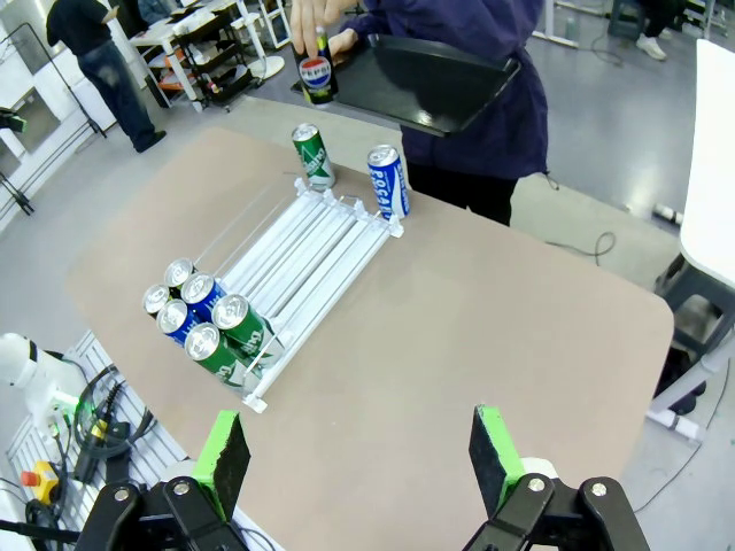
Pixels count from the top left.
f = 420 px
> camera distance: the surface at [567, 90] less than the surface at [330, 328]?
No
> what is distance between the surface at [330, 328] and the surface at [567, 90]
2.45 m
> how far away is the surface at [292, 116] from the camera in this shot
2.52 m
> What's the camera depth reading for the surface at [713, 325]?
1.30 m
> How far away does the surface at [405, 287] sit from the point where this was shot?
0.64 m
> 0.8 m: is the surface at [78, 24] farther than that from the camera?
Yes
